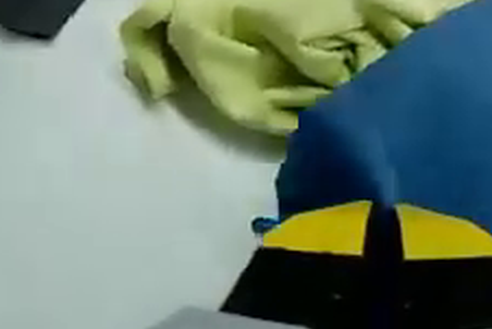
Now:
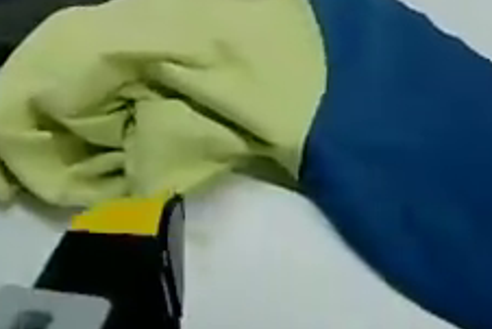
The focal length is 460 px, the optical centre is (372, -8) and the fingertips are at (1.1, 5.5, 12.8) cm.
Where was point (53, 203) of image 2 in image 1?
[235, 121]
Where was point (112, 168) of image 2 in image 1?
[309, 103]
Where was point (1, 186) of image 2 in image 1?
[162, 80]
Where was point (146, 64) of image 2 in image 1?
[381, 13]
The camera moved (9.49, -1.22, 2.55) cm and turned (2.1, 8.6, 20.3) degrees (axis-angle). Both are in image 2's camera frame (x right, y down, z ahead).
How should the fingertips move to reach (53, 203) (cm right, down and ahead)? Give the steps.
Match in image 1: (235, 121)
Lens distortion: too large to triangulate
Estimated depth ≈ 17.8 cm
Right of the camera ≈ -16.6 cm
Down from the camera ≈ 11.0 cm
Offset = (right, down, depth) − fingertips = (-16.6, 11.0, 17.8) − (1.1, 5.5, 12.8) = (-17.7, 5.5, 5.0) cm
Would the fingertips close on that exact spot? no
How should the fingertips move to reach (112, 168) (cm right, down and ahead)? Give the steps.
Match in image 1: (309, 103)
Lens distortion: too large to triangulate
Estimated depth ≈ 19.6 cm
Right of the camera ≈ -13.4 cm
Down from the camera ≈ 9.0 cm
Offset = (right, down, depth) − fingertips = (-13.4, 9.0, 19.6) − (1.1, 5.5, 12.8) = (-14.5, 3.5, 6.8) cm
Would the fingertips close on that exact spot? no
